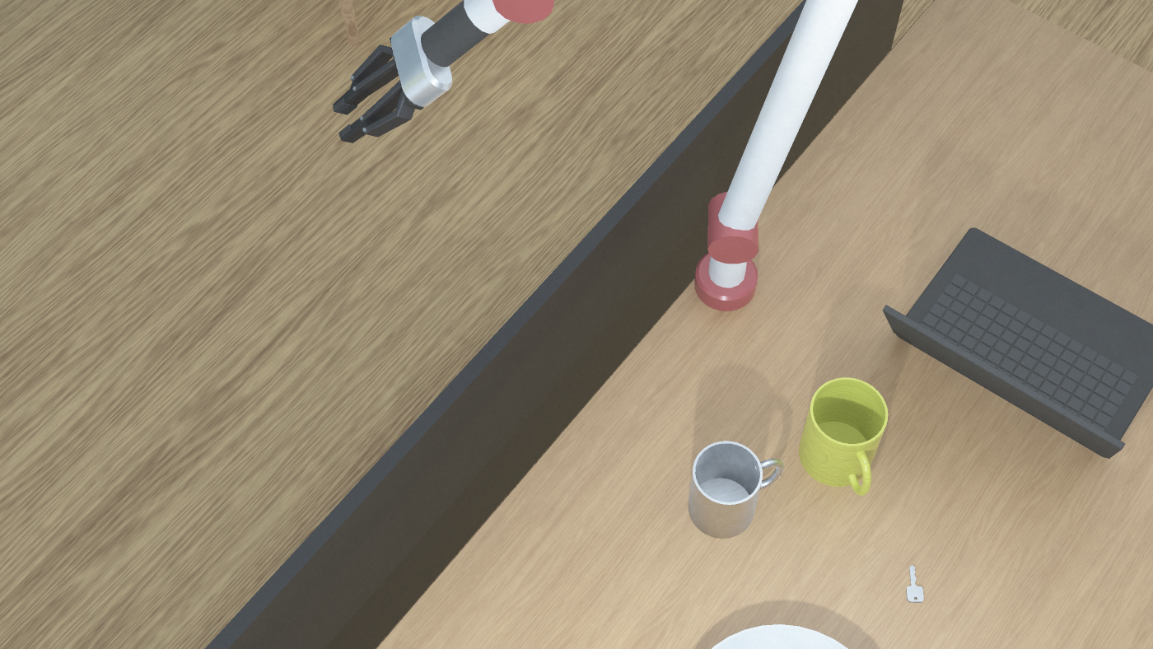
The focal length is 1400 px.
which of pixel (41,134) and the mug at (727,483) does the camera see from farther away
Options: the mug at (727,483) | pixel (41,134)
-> pixel (41,134)
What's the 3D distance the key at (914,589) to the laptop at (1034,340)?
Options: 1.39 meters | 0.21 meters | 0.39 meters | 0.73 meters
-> 0.39 meters
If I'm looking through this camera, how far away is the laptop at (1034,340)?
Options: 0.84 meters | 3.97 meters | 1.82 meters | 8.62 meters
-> 1.82 meters
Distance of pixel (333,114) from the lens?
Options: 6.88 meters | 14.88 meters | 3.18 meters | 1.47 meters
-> 3.18 meters
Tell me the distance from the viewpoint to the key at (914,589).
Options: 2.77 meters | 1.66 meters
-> 1.66 meters
